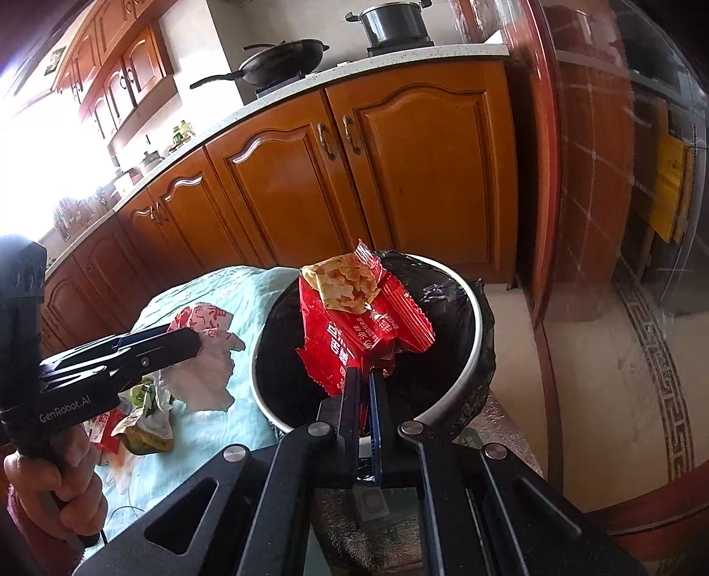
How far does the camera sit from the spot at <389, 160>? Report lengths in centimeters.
64.9 cm
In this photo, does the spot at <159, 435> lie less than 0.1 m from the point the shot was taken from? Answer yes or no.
no
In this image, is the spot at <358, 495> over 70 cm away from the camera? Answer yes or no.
no
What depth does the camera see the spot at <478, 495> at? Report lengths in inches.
2.3 in
